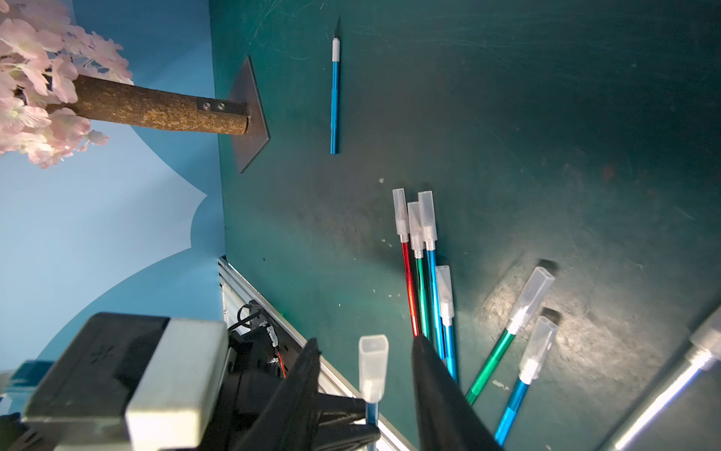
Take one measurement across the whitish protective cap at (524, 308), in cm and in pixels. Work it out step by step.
Actual size ≈ 5.0 cm
Opposite edges: (511, 333), (546, 270)
Apparent size = √((546 - 511)² + (333 - 270)²) = 72 px
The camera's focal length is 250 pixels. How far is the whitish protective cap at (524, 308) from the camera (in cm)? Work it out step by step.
Distance = focal length · actual size / apparent size = 250 · 5.0 / 72 = 17.4 cm
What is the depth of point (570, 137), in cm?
15.2
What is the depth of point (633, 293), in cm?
14.2
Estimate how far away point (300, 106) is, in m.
0.337
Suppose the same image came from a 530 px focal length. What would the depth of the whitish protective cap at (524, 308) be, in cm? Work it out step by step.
Distance = focal length · actual size / apparent size = 530 · 5.0 / 72 = 36.8 cm
